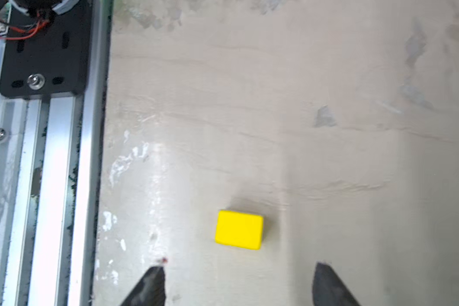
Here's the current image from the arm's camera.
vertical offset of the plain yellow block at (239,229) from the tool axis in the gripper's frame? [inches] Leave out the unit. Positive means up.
-2.0

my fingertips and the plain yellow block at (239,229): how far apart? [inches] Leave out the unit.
3.5

